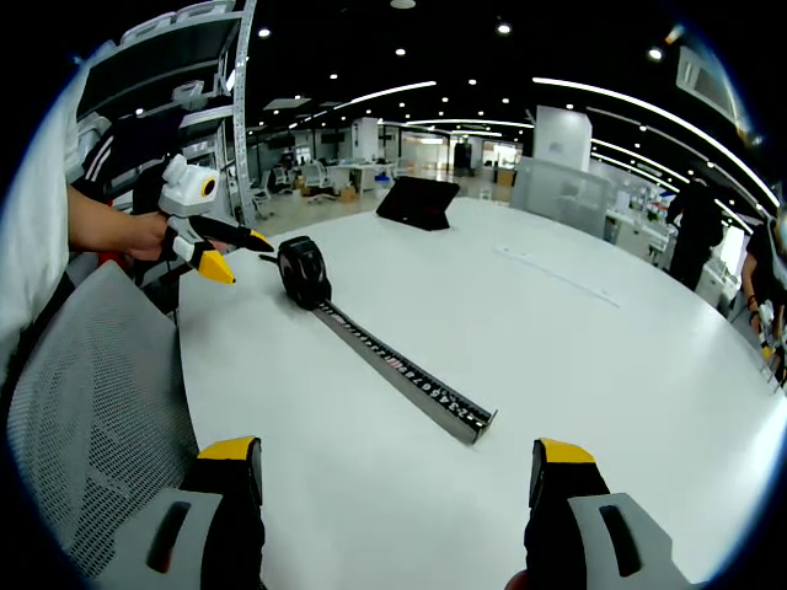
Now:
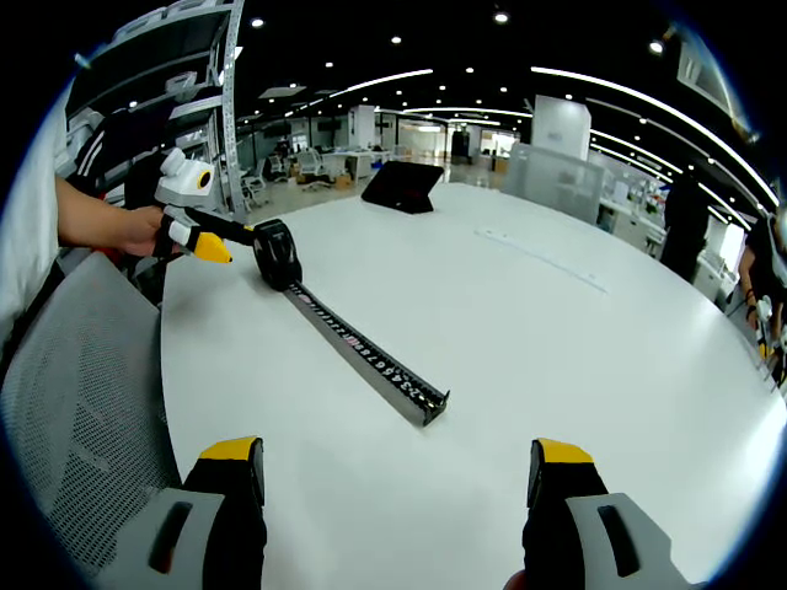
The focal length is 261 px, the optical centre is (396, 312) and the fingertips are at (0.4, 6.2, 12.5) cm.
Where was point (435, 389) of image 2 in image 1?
[482, 409]
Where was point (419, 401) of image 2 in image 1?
[468, 420]
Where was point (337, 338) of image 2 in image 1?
[378, 360]
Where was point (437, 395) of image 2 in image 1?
[484, 414]
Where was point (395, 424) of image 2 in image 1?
[441, 442]
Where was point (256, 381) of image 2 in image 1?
[294, 404]
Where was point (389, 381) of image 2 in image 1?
[437, 403]
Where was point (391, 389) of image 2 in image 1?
[440, 410]
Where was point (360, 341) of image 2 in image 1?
[403, 363]
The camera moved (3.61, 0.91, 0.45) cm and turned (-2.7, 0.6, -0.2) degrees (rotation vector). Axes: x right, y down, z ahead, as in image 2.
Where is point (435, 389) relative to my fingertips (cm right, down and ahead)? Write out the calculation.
Same point in image 1: (482, 409)
Lens distortion: too large to triangulate
Depth ≈ 18.9 cm
Right of the camera ≈ 2.9 cm
Down from the camera ≈ 5.8 cm
From the fingertips = (right, down, depth) - fingertips = (2.9, 5.8, 18.9) - (0.4, 6.2, 12.5) = (2.5, -0.4, 6.4) cm
If I closed now, would that point be between the fingertips? no
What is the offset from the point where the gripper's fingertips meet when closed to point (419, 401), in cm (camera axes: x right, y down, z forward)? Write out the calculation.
Same point in image 1: (468, 420)
Lens distortion: too large to triangulate
Depth ≈ 18.2 cm
Right of the camera ≈ 1.7 cm
Down from the camera ≈ 6.5 cm
From the fingertips = (right, down, depth) - fingertips = (1.7, 6.5, 18.2) - (0.4, 6.2, 12.5) = (1.3, 0.3, 5.7) cm
If I closed now, would that point be between the fingertips? no
